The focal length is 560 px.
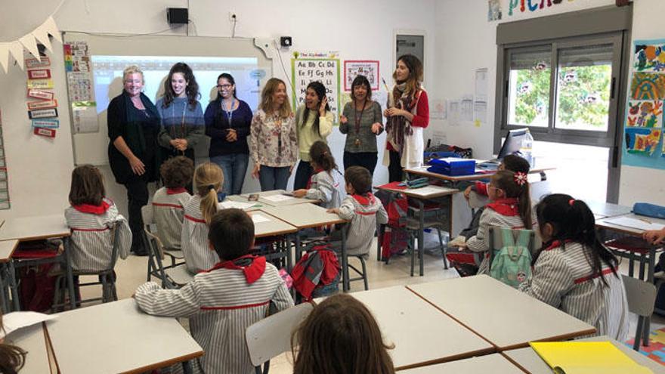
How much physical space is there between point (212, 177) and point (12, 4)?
297cm

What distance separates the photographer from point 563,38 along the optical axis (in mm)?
5516

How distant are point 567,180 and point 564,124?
1.91ft

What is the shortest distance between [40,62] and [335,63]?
3085 mm

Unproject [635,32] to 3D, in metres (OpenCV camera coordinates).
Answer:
(2.60, -1.33, 4.79)

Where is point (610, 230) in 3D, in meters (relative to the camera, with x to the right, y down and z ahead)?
(1.73, 0.27, 3.46)

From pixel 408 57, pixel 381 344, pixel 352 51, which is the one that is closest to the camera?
pixel 381 344

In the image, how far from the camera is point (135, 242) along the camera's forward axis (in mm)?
5328

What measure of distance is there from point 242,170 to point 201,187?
2.38 meters

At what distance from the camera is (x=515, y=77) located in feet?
20.3

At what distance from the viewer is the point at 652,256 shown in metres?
3.34

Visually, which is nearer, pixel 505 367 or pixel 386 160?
pixel 505 367

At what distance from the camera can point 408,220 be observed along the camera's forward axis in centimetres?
477

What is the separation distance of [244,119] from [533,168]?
2.91m

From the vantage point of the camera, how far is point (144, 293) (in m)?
2.17

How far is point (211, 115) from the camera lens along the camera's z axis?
223 inches

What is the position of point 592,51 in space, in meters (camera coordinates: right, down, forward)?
(2.47, -1.30, 5.31)

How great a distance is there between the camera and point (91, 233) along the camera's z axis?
3494 millimetres

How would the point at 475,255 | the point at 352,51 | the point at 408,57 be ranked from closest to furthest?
1. the point at 475,255
2. the point at 408,57
3. the point at 352,51

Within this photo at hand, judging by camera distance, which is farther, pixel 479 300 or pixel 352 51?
pixel 352 51

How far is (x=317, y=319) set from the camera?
1.28 meters

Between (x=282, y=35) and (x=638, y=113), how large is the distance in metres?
3.63

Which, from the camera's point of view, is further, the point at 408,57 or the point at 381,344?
the point at 408,57
